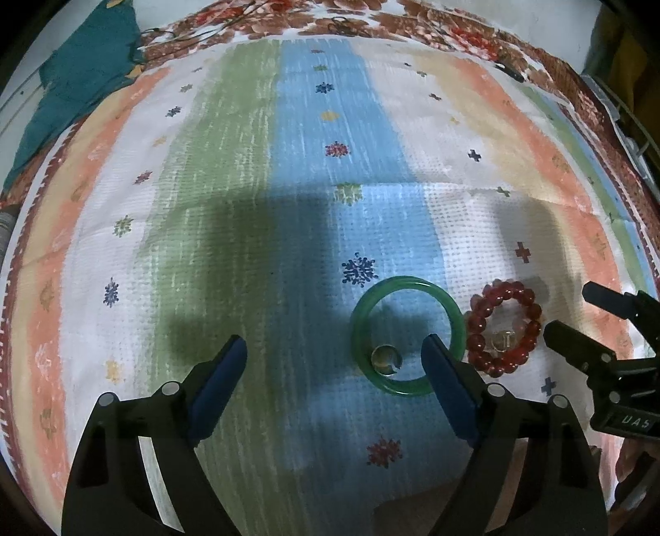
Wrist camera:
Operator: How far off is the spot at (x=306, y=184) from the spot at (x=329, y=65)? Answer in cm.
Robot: Looks like 23.6 centimetres.
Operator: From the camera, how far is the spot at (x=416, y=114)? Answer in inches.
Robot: Its depth is about 9.1 inches.
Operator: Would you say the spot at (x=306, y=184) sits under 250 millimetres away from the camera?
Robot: yes
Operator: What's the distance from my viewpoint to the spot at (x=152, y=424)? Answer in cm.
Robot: Roughly 5.1 centimetres.
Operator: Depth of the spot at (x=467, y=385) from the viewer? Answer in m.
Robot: It's roughly 0.073 metres from the lens.
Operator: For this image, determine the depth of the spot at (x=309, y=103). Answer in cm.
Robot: 22.7 centimetres or so.
